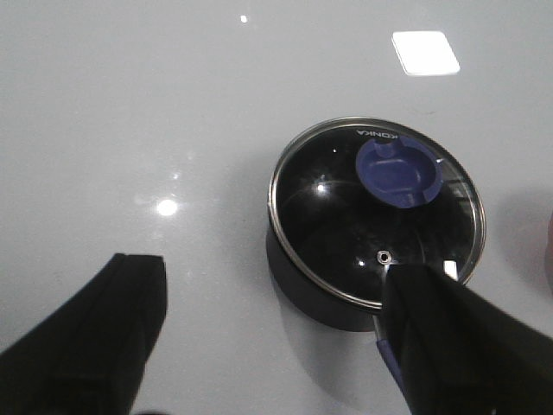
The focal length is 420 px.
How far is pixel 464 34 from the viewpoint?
0.608 meters

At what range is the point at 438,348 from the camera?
0.261 ft

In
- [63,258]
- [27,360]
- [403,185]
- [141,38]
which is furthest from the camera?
[141,38]

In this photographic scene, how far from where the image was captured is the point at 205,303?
1.218 feet

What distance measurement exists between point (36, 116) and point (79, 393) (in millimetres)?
457

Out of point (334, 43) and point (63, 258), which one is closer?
point (63, 258)

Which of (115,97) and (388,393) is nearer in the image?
(388,393)

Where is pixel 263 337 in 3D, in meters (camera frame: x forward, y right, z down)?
(0.363, -0.012, 0.127)

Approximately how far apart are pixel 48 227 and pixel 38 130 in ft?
0.381

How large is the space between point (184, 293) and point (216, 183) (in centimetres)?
11.6

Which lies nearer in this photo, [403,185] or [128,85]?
[403,185]

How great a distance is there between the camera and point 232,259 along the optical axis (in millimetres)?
395

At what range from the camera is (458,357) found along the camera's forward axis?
0.254ft

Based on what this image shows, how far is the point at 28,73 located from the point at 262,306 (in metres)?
0.370

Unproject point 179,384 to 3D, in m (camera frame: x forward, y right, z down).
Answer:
(0.337, -0.077, 0.154)

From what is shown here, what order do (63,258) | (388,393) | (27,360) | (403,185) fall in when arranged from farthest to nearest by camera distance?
1. (63,258)
2. (388,393)
3. (403,185)
4. (27,360)

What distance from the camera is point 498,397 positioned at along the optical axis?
71 millimetres

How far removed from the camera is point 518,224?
45.0 cm

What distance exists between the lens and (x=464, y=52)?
587 mm

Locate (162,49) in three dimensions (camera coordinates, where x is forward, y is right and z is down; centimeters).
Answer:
(52.5, -14.1, -17.1)

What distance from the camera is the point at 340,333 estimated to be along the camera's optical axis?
372 millimetres

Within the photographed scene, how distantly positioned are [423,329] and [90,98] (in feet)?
1.551

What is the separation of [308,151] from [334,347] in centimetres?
17.0
